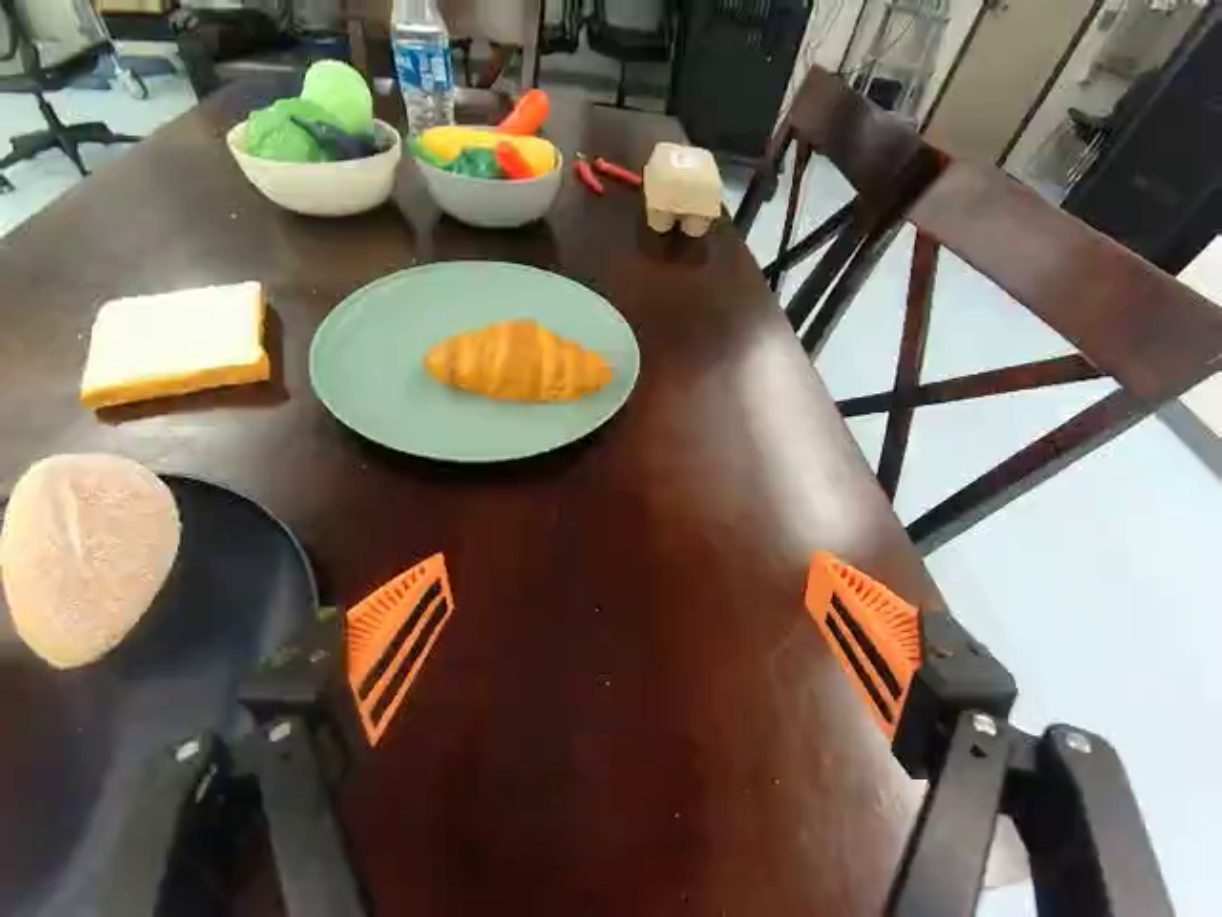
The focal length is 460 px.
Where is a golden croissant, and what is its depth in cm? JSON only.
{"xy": [516, 363], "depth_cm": 33.9}
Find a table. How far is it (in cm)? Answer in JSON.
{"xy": [629, 767], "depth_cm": 22.1}
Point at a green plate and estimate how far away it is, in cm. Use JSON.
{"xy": [363, 392], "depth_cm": 33.4}
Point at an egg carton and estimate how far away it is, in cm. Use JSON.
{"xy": [684, 186], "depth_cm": 55.1}
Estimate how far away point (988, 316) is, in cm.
223.0
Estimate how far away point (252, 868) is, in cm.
17.7
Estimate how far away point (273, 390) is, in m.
0.34
